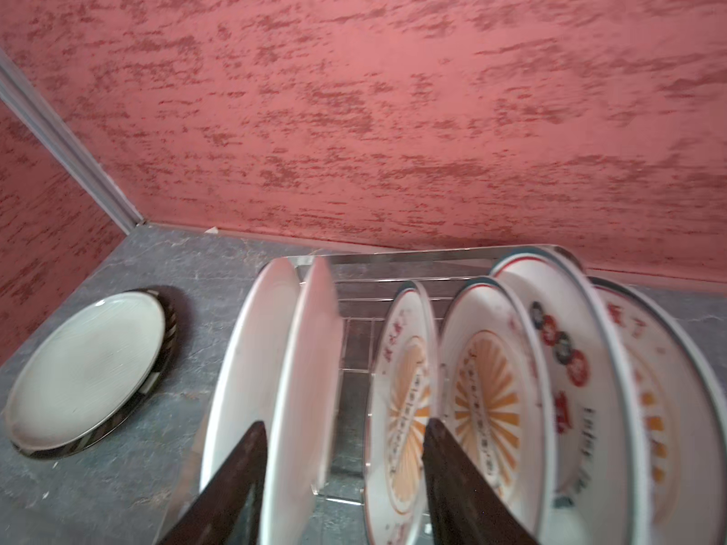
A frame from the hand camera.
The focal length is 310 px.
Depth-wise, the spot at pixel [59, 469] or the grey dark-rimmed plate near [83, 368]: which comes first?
For the spot at pixel [59, 469] versus the grey dark-rimmed plate near [83, 368], closer to the camera is the spot at pixel [59, 469].
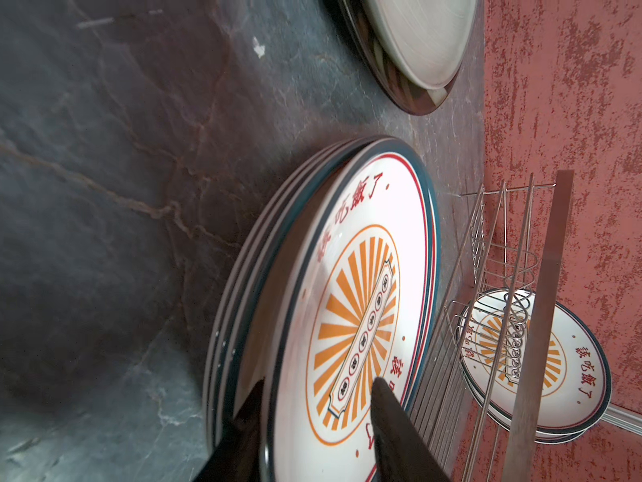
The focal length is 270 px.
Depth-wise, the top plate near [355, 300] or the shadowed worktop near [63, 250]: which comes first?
For the top plate near [355, 300] versus the shadowed worktop near [63, 250], closer to the camera is the shadowed worktop.
